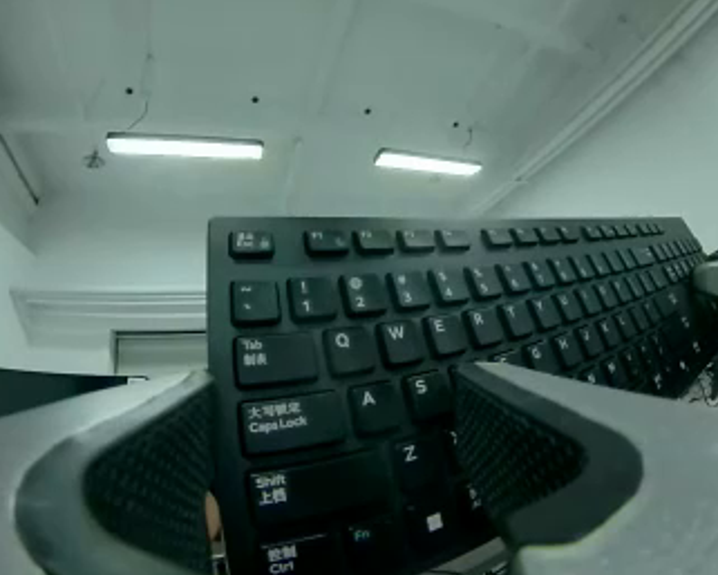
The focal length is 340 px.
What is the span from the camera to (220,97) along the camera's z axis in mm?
2408

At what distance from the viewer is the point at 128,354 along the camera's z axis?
125.16 inches

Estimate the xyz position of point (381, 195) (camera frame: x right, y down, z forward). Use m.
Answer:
(0.301, -1.179, 4.258)

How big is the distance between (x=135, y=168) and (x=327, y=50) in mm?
2315

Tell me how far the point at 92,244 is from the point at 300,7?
3.14 m

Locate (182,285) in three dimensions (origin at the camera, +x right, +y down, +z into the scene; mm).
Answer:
(-1818, 32, 3263)

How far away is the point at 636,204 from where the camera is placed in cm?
263.9

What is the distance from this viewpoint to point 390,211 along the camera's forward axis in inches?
171.31

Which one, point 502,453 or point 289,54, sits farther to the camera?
point 289,54

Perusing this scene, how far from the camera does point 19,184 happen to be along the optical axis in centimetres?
236.3

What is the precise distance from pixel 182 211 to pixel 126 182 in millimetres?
705

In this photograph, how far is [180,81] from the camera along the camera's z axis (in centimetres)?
215.6

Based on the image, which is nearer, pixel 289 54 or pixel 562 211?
pixel 289 54

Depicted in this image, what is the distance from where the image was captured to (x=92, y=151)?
2530 millimetres

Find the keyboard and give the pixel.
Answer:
[443, 321]

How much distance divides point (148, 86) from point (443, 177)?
351.1 centimetres

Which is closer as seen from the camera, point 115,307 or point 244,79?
point 244,79

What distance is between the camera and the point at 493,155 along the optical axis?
401.6 cm
